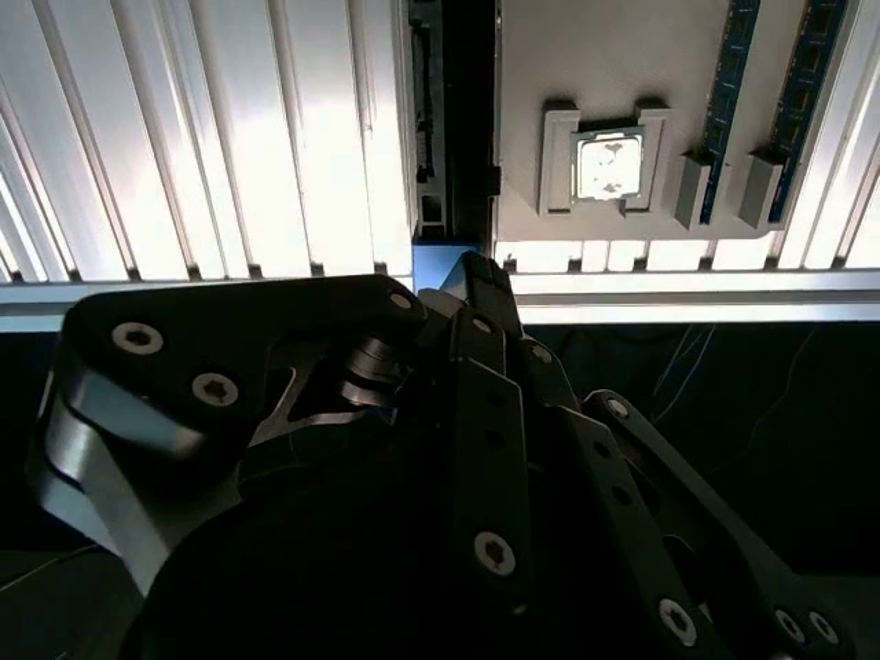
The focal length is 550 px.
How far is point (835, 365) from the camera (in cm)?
135.7
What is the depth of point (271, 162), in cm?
30.8
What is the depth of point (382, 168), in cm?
30.8
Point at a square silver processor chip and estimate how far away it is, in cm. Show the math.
Position in the image: (607, 157)
Edge pixels: (607, 131), (607, 200)
Apparent span = 200 - 131 = 69 px
True span ≈ 3.5 cm
Distance from the camera = focal length · true span / apparent span = 550 · 3.5 / 69 = 27.9 cm
